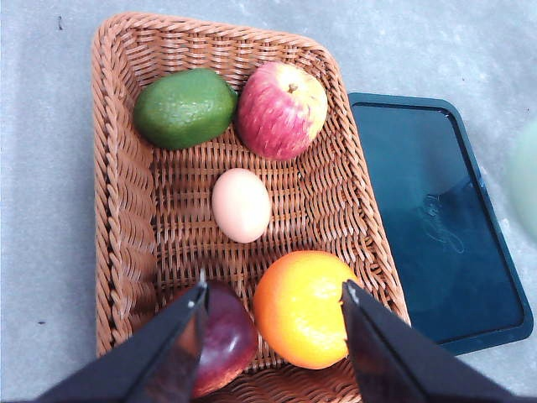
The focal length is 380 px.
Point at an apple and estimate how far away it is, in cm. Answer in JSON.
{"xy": [281, 110], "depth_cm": 28.3}
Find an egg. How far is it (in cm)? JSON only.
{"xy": [241, 206], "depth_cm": 27.6}
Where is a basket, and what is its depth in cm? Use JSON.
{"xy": [122, 211], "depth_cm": 23.5}
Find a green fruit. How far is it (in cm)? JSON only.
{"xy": [185, 108], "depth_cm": 27.4}
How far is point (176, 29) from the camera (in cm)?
30.0
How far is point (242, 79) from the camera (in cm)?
35.0
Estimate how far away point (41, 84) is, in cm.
31.1
